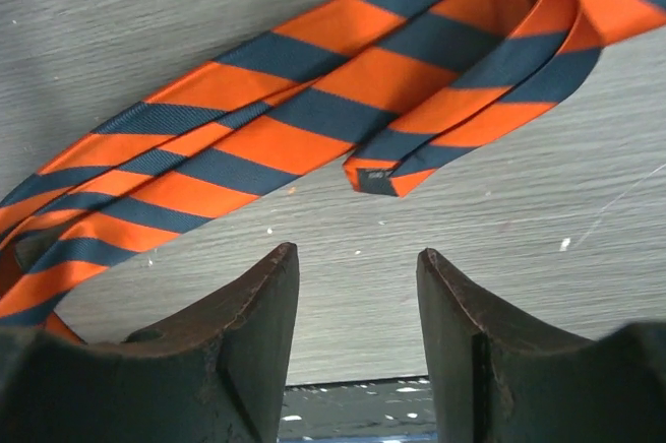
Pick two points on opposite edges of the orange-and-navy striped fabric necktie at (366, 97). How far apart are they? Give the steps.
Actual span ≈ 8.6 cm
Endpoints: (322, 5), (411, 189)
Span in the image = sqrt((411 - 322)^2 + (189 - 5)^2) = 204 px
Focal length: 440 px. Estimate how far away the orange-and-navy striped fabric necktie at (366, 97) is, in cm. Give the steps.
Depth = focal length * actual span / span in the image = 440 * 8.6 / 204 = 18.5 cm
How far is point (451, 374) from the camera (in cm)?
9.0
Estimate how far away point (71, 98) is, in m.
0.21
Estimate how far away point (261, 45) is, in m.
0.18
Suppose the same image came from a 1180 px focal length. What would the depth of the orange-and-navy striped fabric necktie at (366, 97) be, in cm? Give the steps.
Depth = focal length * actual span / span in the image = 1180 * 8.6 / 204 = 49.7 cm
